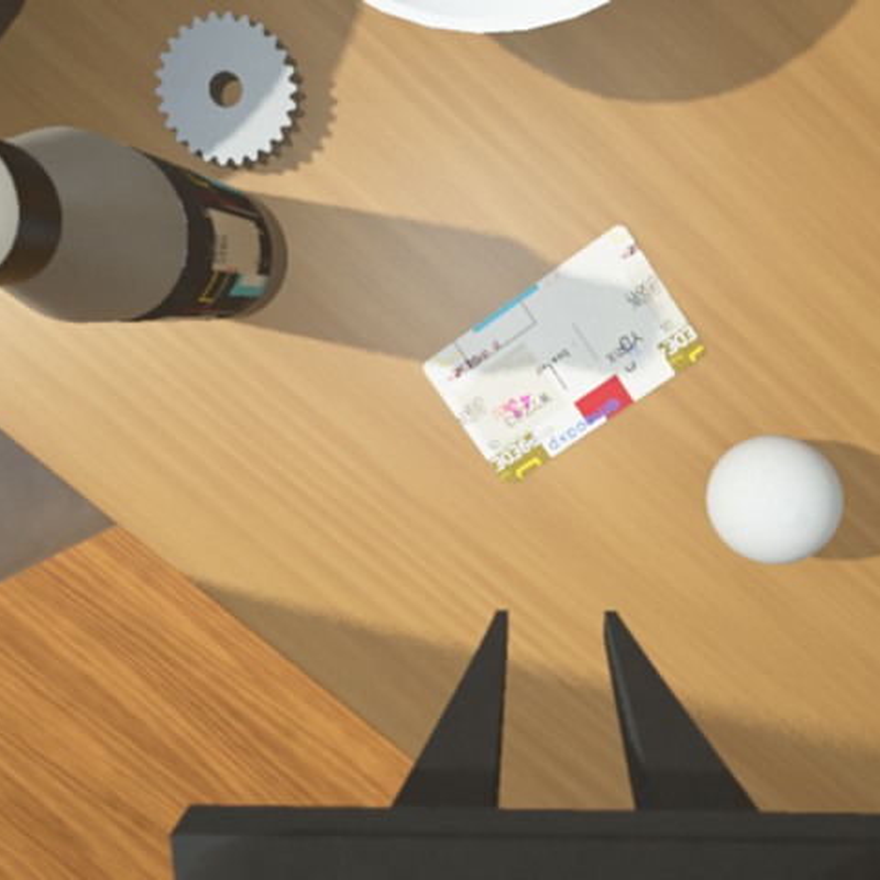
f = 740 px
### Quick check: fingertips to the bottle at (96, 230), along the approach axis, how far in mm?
19 mm

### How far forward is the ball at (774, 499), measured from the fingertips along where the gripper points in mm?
71 mm

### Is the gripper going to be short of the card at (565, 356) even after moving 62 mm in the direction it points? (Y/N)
Y

